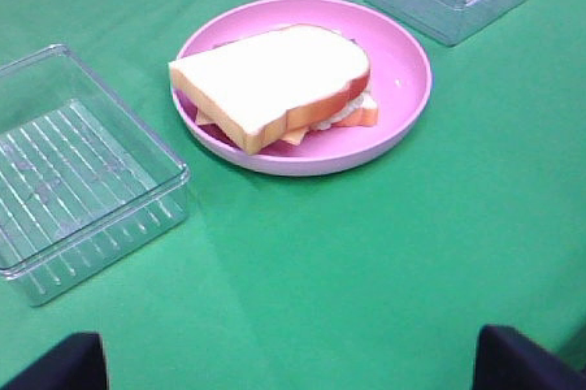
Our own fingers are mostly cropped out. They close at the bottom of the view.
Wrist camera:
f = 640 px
What is the current distance between the fingertips and the white bread slice at <265, 85>? Measure in millimetres. Format: JSON -> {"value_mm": 384}
